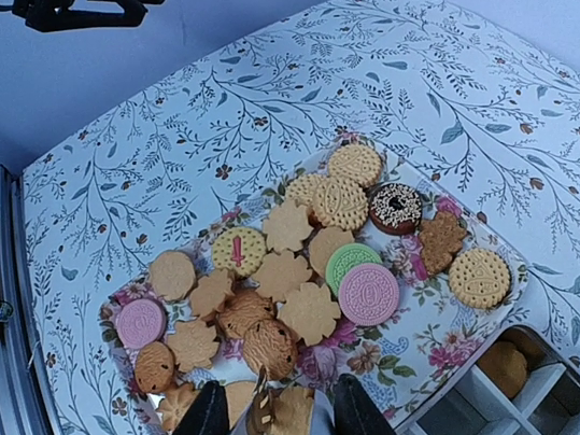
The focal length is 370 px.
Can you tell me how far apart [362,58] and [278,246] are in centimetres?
28.2

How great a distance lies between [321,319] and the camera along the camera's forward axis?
24.4 centimetres

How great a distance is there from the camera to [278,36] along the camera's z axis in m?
0.49

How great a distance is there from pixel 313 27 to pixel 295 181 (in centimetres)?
30.4

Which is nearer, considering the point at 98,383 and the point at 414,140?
the point at 98,383

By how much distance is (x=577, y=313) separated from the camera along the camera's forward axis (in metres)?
0.22

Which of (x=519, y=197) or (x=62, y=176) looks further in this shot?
(x=62, y=176)

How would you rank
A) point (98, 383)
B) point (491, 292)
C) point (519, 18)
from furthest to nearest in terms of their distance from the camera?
point (519, 18), point (98, 383), point (491, 292)

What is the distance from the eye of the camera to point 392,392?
0.730 ft

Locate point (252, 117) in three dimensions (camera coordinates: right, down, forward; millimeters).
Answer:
(-42, -111, 398)

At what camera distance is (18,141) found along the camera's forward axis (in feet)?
1.53

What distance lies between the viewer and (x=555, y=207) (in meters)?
0.27

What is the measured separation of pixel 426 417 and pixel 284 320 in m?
0.12

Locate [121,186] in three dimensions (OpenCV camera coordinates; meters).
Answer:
(-0.187, -0.033, 0.376)

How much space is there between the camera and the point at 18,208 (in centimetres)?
42.4

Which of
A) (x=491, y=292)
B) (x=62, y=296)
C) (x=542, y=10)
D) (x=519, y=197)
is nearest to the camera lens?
(x=491, y=292)

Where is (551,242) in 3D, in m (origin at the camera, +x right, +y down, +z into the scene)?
(0.222, 0.023, 0.257)

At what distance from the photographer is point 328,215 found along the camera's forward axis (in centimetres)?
28.1

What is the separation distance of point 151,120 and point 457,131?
361 millimetres

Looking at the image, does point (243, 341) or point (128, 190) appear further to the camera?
point (128, 190)

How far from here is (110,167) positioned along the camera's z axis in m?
0.40

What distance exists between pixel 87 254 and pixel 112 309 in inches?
3.39

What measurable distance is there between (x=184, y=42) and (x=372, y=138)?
0.37 m
